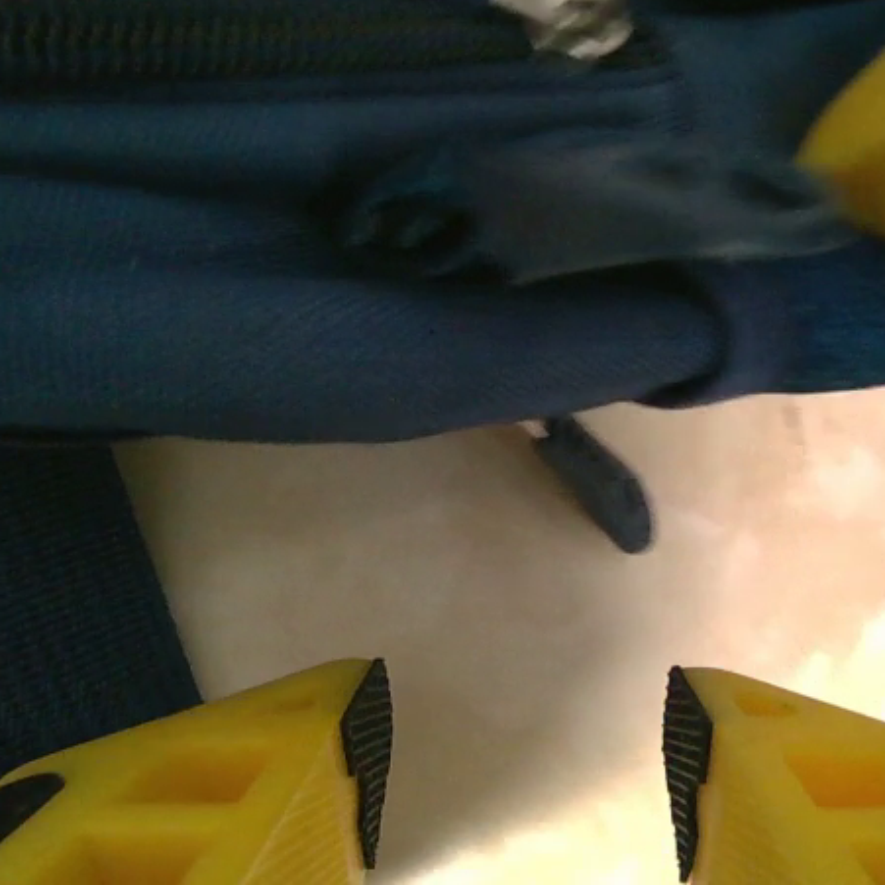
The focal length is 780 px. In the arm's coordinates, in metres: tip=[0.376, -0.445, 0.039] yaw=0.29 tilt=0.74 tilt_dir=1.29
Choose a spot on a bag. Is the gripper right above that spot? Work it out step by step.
Bag: at (275, 189)
Where the gripper would land: (477, 679)
Error right in the picture ≈ -0.035 m
Error up in the picture ≈ 0.049 m
Picture right, in the arm's axes = (cos(yaw), sin(yaw)) = (cos(0.29), sin(0.29)) = (0.958, 0.286)
Picture up, in the arm's axes = (-sin(yaw), cos(yaw)) = (-0.286, 0.958)
Move = error right × picture right + error up × picture up = -0.035 × (0.958, 0.286) + 0.049 × (-0.286, 0.958) = (-0.048, 0.037) m
Goal = tip + move = (0.376, -0.445) + (-0.048, 0.037) = (0.328, -0.408) m
Distance to move = √((-0.048)² + 0.037²) = 0.061 m
Lined up (within 0.02 m)? 0.061 ≥ 0.02, so no
